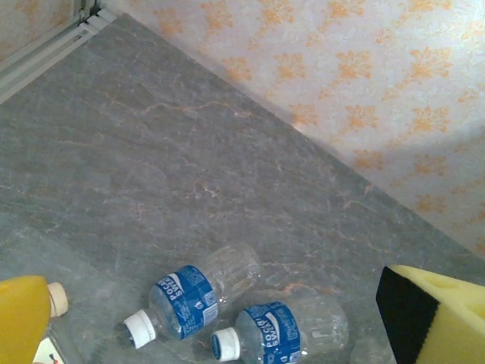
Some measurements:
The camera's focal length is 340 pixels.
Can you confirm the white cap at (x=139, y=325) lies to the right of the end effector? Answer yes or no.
No
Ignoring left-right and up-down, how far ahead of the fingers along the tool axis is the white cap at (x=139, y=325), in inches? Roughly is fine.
6 in
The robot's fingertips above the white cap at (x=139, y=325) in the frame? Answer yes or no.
Yes
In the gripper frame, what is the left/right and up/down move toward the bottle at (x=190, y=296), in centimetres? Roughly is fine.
2 cm left, then 20 cm down
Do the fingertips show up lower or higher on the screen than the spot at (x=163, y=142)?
Lower
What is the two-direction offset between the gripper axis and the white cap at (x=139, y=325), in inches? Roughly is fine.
3 in left, then 8 in down
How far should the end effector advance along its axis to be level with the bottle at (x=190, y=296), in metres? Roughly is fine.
0.17 m
